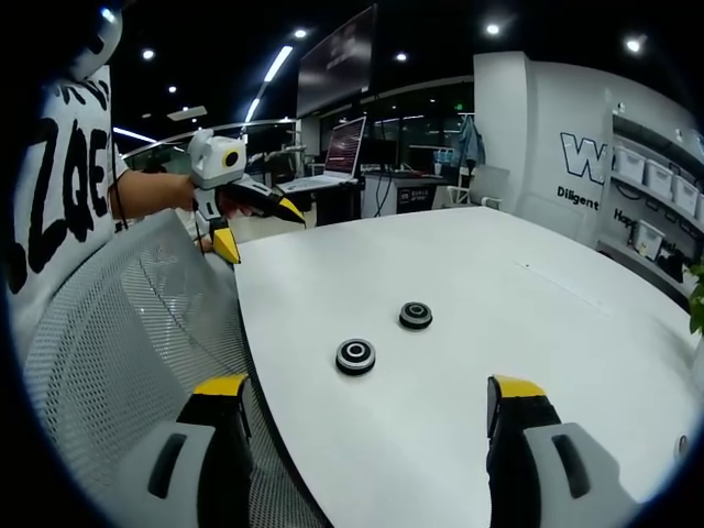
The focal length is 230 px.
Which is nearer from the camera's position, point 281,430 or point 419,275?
point 281,430

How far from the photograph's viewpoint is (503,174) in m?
1.886

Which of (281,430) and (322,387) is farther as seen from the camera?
(322,387)

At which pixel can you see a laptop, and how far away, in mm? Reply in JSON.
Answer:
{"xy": [344, 149], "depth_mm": 836}

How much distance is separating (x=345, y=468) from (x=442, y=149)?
3163 mm

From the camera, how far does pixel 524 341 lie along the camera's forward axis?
259mm

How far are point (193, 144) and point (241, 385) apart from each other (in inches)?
11.75

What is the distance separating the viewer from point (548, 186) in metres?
1.708

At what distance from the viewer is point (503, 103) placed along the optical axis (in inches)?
64.72

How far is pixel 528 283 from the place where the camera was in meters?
0.401

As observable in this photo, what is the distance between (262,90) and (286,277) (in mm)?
4407

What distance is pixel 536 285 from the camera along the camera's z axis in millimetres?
393

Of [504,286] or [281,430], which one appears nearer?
[281,430]

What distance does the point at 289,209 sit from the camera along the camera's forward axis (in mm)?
298

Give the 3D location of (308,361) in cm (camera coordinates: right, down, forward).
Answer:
(-6.1, 10.4, 24.7)

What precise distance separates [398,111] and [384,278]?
14.655 ft

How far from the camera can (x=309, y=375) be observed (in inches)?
9.00

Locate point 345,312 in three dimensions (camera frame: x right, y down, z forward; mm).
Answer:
(-23, 60, 327)
